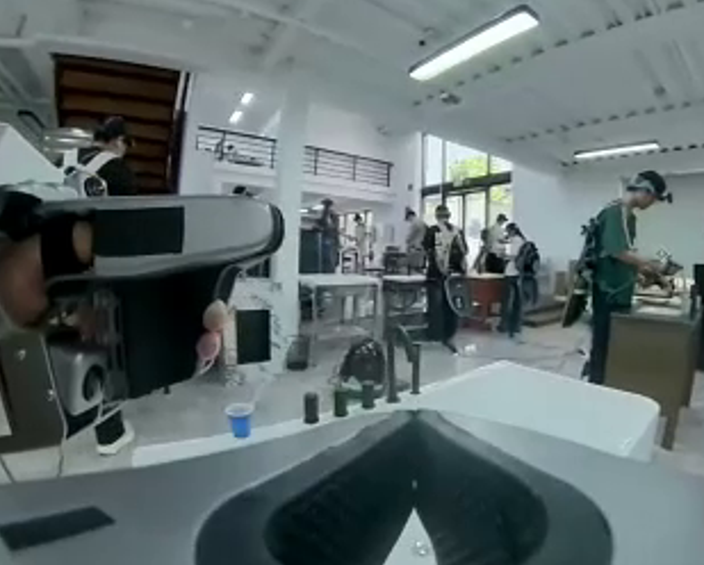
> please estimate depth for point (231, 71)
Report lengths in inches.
106.8 in
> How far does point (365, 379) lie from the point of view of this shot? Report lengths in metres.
2.422 m
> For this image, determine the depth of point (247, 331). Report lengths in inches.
105.4 in
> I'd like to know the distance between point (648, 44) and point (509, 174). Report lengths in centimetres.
270.3 cm
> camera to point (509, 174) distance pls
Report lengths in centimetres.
423.6 cm
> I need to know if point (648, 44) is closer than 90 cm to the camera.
no
